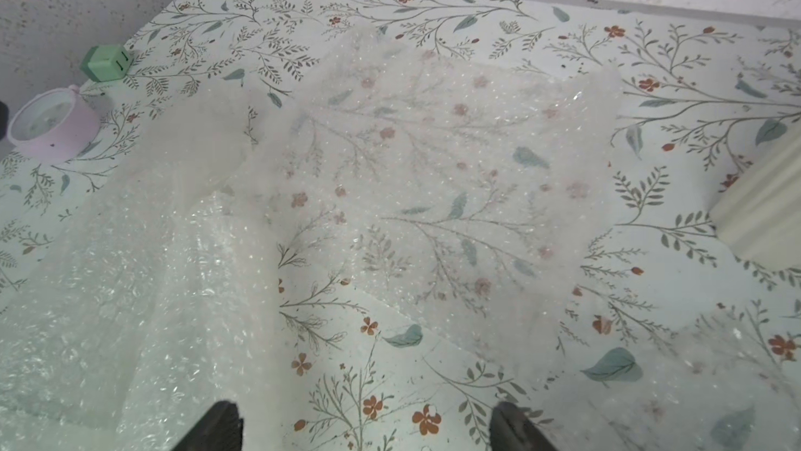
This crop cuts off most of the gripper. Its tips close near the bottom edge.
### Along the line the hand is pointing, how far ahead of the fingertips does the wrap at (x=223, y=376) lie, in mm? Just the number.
79

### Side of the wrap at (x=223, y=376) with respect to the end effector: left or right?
left

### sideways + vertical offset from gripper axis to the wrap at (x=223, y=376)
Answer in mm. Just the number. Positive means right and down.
-78, 73

